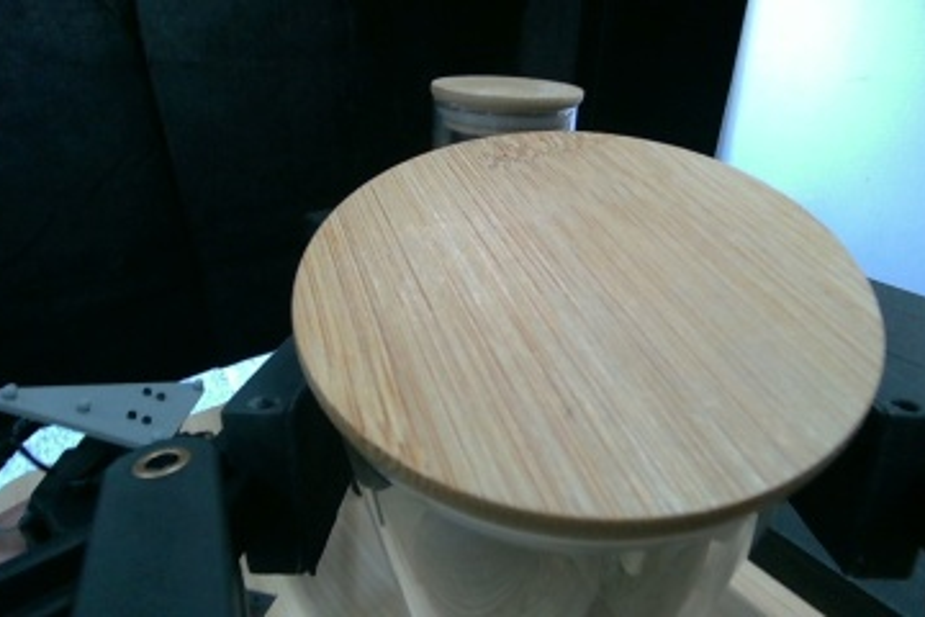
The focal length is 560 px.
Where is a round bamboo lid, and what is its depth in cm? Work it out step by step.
Location: (592, 338)
Edges: (295, 316), (882, 355)
Size in pixels = √((882 − 295)² + (355 − 316)²) = 588 px
Real size ≈ 7.1 cm
Depth = focal length × real size ÷ size in pixels = 560 × 7.1 ÷ 588 = 6.8 cm
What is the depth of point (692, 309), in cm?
7.0
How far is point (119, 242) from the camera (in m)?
1.04
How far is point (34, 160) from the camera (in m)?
0.90
